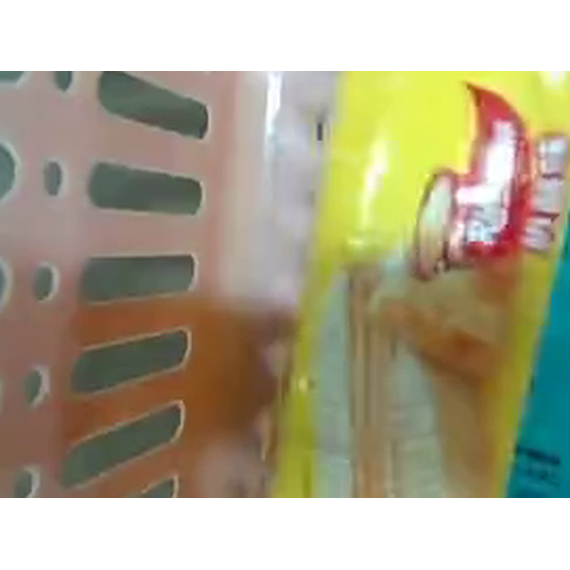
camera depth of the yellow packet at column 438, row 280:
3.8 inches
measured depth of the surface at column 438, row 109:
3.8 inches
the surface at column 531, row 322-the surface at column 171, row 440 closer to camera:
the surface at column 531, row 322
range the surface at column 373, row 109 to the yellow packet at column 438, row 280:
0.9 inches
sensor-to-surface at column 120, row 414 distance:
6.4 inches
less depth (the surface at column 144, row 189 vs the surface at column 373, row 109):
the surface at column 373, row 109
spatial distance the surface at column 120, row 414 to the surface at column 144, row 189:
1.7 inches
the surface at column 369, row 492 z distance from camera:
4.0 inches
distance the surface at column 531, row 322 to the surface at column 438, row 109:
1.1 inches
